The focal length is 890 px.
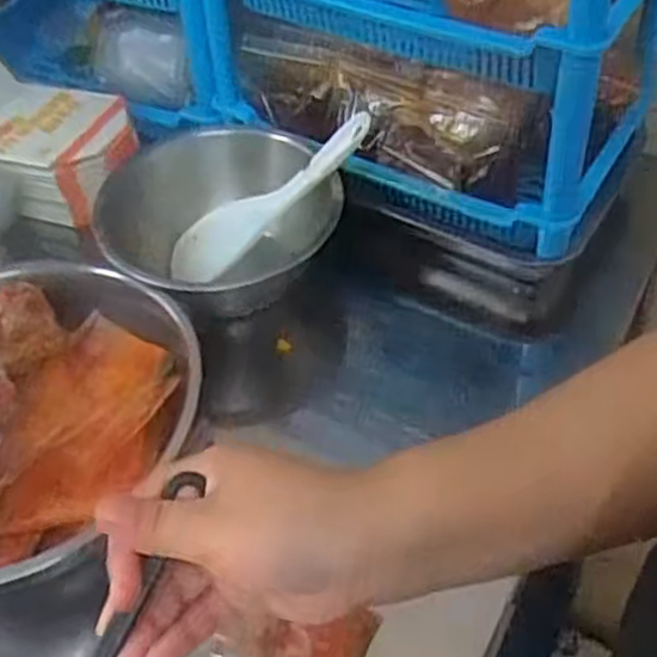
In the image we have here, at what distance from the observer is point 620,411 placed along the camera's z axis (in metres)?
0.382

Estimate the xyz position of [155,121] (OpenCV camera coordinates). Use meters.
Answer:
(-0.147, -0.177, 0.742)

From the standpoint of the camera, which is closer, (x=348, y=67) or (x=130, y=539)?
(x=130, y=539)

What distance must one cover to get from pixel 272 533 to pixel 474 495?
0.271ft

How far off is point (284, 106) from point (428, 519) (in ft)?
1.311

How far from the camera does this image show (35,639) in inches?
20.18

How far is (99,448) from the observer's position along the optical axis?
537 mm

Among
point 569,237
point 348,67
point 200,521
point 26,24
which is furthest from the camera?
point 26,24

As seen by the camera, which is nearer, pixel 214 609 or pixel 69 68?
pixel 214 609

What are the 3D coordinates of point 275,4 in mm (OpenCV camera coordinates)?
(-37, -223, 588)

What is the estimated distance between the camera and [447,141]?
24.22 inches

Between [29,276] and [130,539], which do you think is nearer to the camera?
[130,539]

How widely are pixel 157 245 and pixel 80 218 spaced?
0.065 m

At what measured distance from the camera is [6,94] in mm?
714

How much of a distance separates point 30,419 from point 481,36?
1.161ft

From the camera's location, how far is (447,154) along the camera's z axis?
23.99 inches

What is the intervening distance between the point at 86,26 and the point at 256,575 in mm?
631

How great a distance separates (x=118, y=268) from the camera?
1.893 ft

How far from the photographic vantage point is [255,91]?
0.673 meters

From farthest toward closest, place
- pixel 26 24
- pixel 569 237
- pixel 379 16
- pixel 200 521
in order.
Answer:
pixel 26 24
pixel 569 237
pixel 379 16
pixel 200 521

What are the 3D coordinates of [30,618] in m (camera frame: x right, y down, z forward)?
(-0.163, 0.155, 0.518)

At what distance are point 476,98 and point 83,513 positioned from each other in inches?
14.75

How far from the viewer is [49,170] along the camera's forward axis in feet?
2.191
